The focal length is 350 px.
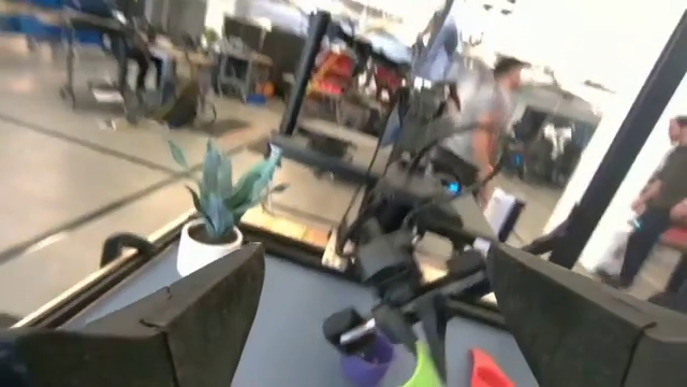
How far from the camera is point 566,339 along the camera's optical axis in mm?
74

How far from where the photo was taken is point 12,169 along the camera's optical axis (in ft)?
8.022

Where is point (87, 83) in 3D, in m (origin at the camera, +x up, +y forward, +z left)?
(1.442, 4.356, 3.279)

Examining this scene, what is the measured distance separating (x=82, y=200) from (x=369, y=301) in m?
2.482

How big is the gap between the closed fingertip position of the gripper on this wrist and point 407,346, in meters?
0.274

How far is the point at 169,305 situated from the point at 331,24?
44.01 inches

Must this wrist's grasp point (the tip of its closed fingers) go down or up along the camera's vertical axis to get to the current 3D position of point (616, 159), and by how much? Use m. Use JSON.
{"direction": "up", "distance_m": 0.085}

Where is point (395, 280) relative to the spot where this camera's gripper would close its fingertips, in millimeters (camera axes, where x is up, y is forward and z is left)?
(-68, 257, -42)

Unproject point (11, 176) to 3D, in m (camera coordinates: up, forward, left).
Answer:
(0.140, 2.354, 2.291)

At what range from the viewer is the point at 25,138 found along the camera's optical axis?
2948 millimetres

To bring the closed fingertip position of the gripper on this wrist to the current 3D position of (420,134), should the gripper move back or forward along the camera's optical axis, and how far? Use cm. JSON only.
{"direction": "forward", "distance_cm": 41.0}

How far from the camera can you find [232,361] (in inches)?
3.32

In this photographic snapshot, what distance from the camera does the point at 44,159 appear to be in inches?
106.49

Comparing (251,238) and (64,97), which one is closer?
(251,238)

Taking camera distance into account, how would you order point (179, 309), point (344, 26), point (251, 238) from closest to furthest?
point (179, 309), point (251, 238), point (344, 26)

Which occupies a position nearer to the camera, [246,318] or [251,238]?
[246,318]

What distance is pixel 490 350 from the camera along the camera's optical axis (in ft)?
2.109

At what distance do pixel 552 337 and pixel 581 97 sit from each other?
4608mm

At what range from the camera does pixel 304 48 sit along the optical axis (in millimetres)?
1057

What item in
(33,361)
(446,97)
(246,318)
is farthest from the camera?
(446,97)

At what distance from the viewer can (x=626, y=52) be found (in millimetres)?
3483

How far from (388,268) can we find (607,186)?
514 mm

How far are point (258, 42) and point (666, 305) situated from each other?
195.04 inches

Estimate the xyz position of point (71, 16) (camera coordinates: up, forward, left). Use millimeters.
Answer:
(1976, 3771, 3013)

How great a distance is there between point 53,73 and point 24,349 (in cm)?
662.6

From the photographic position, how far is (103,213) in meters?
2.278

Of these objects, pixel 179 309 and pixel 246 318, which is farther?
pixel 246 318
